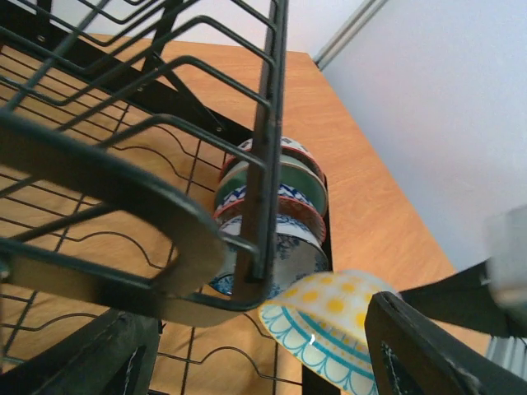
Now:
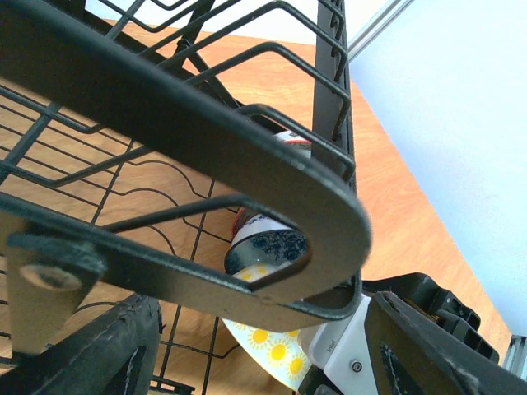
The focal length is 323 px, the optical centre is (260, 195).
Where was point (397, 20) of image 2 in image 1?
[368, 25]
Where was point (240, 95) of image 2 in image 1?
[216, 103]
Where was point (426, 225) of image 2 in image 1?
[405, 222]
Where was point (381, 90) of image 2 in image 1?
[357, 92]
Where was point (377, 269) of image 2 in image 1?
[358, 268]
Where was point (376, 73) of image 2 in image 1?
[352, 76]
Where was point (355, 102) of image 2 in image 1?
[331, 106]
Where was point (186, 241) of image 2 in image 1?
[161, 248]
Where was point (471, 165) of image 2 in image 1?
[446, 163]
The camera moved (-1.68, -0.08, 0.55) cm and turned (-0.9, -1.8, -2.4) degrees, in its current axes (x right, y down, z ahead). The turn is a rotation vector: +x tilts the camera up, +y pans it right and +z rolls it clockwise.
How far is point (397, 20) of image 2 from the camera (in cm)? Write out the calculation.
In image 1: (368, 25)
Lens distortion: small
Corrected for the turn = (368, 25) rotated by (0.9, 1.8, 2.4) degrees = (388, 21)
Parallax in x = 388 − 397 = -9 px, too small to triangulate
Depth ≈ 67.7 cm
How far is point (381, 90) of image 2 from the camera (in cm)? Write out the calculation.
In image 1: (357, 92)
Lens distortion: small
Corrected for the turn = (357, 92) rotated by (0.9, 1.8, 2.4) degrees = (373, 90)
Parallax in x = 373 − 381 = -8 px, too small to triangulate
Depth ≈ 73.3 cm
